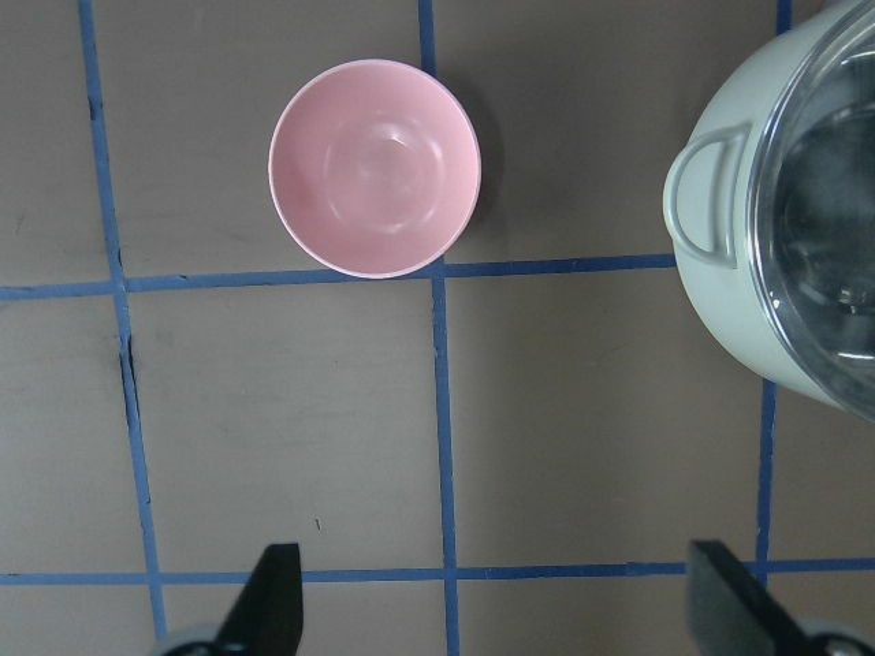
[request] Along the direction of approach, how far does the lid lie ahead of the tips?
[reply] 260 millimeters.
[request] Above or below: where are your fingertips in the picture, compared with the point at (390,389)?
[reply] Below.
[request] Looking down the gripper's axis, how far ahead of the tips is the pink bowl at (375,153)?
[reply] 297 millimeters.
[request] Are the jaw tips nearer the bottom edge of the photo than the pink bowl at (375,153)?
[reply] Yes.
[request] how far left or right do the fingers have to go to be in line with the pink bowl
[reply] Left 58 millimeters.
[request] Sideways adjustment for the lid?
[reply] Right 227 millimeters.
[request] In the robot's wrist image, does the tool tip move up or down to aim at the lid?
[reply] Up.
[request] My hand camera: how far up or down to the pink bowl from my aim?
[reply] Up 150 millimeters.
